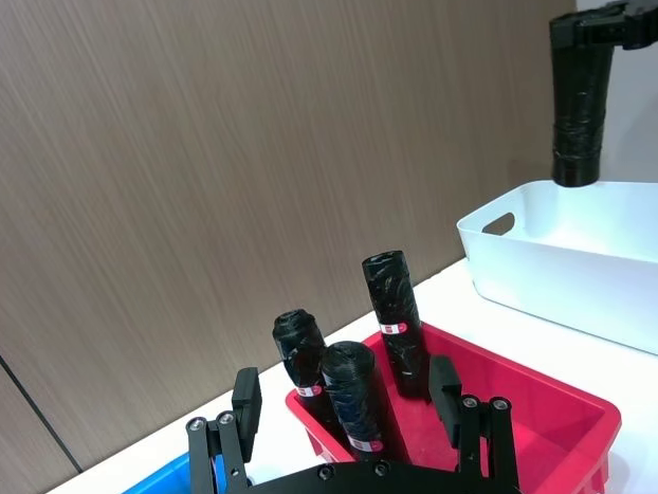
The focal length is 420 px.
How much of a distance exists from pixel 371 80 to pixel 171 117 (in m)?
0.282

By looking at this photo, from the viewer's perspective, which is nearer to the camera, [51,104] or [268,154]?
[51,104]

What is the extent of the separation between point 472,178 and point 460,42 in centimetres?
21.7

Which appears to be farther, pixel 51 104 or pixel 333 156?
pixel 333 156

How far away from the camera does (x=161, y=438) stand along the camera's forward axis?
0.541 m

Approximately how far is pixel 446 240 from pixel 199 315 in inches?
16.59

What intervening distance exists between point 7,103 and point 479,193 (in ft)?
2.199

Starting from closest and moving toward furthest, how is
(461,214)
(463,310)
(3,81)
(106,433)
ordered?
1. (3,81)
2. (106,433)
3. (463,310)
4. (461,214)

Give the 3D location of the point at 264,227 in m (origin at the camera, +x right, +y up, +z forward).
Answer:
(-0.087, 0.026, 0.567)

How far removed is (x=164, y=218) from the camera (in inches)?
19.98

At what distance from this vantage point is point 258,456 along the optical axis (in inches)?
18.43

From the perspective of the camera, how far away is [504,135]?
28.51 inches

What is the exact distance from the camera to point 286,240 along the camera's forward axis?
585mm

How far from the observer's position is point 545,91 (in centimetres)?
74.5

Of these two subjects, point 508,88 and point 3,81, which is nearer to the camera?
point 3,81

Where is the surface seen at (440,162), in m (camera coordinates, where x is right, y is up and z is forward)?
(0.182, 0.138, 0.676)

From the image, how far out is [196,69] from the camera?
1.607 feet

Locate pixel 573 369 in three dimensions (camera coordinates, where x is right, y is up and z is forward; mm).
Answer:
(261, -131, 444)

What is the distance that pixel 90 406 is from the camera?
0.511 meters

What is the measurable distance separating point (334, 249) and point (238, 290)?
0.153 m

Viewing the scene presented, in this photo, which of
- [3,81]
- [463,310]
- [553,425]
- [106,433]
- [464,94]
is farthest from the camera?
[464,94]

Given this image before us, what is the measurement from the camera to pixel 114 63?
45.3cm

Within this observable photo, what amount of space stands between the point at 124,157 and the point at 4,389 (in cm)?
29.3
